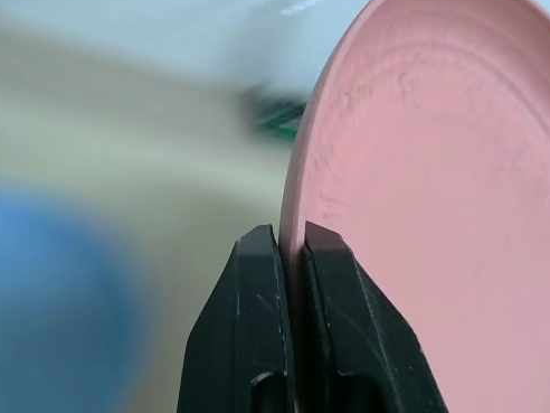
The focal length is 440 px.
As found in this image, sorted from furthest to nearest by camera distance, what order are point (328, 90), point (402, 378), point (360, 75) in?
point (360, 75) > point (328, 90) > point (402, 378)

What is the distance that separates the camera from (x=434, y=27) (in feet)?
0.515

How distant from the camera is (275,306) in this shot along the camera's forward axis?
6.8 cm

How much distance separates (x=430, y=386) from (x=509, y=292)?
128 millimetres

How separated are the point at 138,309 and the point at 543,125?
0.732 feet

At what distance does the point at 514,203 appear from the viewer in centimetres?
18.5

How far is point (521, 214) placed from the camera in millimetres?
186

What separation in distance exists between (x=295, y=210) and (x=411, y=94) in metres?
0.092

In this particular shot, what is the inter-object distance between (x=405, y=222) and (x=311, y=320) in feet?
0.263

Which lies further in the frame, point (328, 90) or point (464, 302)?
point (464, 302)

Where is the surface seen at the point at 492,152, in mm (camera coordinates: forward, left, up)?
(182, -87, 22)

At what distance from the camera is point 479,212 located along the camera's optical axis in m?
0.169

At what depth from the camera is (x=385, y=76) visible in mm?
147

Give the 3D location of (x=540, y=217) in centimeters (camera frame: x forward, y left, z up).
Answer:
(19.3, -11.2, -0.5)

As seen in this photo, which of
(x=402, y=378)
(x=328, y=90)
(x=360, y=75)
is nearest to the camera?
(x=402, y=378)

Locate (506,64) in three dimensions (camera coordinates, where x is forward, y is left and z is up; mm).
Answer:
(182, -94, 58)

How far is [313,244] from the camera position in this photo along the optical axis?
82 mm

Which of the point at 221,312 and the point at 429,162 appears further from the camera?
the point at 429,162

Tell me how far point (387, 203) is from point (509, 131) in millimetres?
85

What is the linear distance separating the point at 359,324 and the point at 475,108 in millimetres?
141

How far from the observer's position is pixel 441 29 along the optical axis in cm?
15.9

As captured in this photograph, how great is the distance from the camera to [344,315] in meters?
0.068

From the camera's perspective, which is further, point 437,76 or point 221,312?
point 437,76
